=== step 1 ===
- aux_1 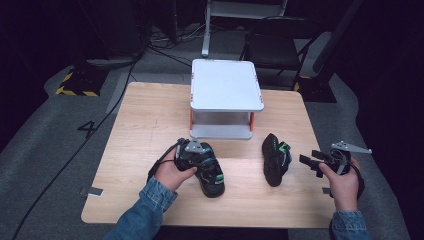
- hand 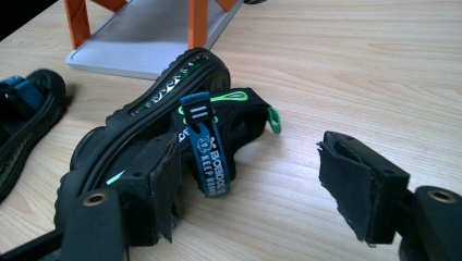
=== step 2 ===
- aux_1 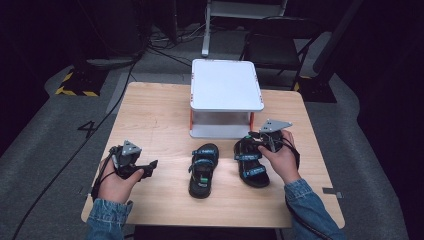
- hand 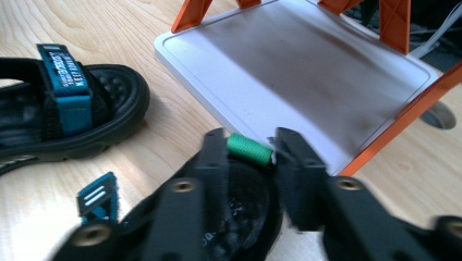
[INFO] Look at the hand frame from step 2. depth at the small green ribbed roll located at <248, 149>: 10.8 cm
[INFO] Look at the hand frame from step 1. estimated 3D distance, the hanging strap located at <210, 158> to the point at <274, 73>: 15.2 cm
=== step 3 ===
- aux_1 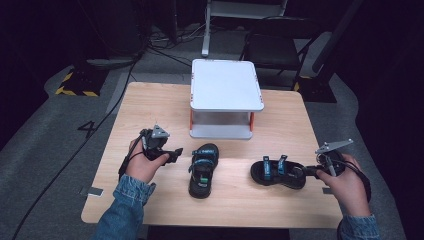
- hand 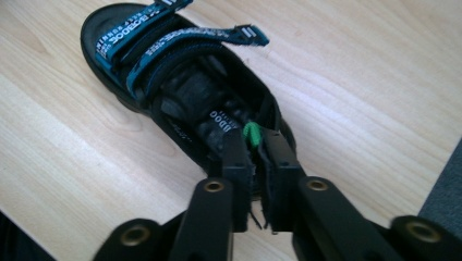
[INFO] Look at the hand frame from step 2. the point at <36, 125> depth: 17.0 cm
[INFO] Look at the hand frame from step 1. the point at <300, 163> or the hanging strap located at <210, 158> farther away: the point at <300, 163>
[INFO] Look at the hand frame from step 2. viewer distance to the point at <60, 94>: 14.8 cm
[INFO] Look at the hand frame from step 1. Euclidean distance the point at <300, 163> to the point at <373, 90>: 10.4 cm
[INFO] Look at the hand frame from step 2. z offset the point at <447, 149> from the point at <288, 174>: 15.0 cm
